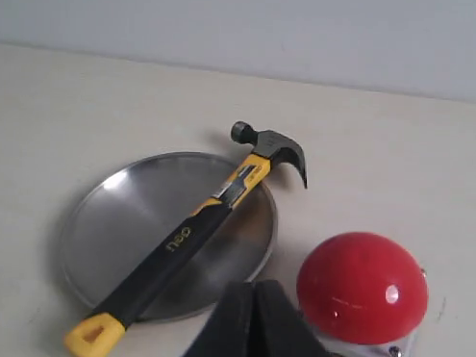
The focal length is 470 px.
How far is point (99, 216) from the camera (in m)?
0.471
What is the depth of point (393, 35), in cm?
52.1
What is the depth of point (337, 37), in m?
0.547
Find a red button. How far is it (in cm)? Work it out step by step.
Location: (362, 287)
Endpoints: (297, 288), (426, 288)
Apparent size = 426 - 297 = 129 px
True size ≈ 9.0 cm
Distance from the camera = focal length · true size / apparent size = 470 · 9.0 / 129 = 32.8 cm
